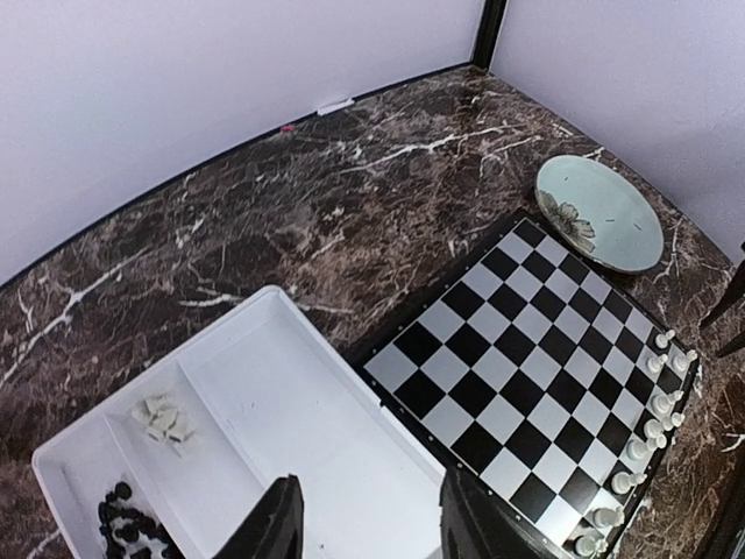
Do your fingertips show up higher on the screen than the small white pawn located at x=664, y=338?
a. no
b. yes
a
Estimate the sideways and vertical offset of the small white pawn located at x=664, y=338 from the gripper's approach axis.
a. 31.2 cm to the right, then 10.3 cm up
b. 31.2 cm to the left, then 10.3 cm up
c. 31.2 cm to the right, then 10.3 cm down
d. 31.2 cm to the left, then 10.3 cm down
c
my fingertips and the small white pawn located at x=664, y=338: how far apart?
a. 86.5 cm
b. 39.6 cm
b
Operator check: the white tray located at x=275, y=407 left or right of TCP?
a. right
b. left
b
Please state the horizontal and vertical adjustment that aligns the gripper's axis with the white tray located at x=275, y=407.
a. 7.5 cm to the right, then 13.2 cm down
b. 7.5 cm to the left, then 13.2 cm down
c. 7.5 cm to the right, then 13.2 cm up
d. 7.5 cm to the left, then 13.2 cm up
b
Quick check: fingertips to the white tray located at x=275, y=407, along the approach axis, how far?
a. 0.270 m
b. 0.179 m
b
